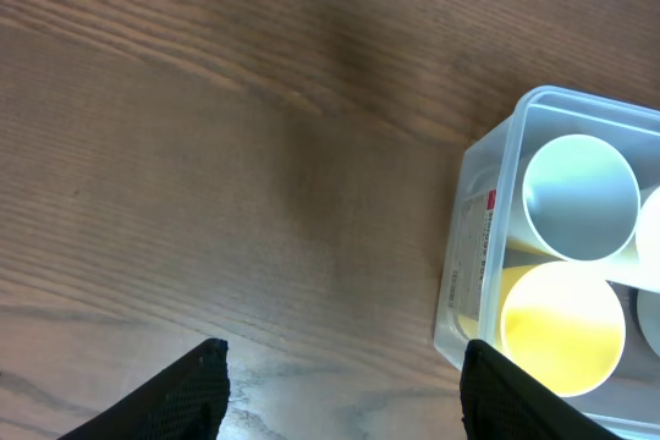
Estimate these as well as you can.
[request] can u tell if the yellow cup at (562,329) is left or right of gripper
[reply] Right
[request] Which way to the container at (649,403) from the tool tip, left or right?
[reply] Right
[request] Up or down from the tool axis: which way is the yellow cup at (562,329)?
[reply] Down
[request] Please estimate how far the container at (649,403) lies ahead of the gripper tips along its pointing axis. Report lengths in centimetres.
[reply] 15.3 centimetres
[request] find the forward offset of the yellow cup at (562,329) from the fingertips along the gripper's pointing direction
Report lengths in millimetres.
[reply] 118 millimetres
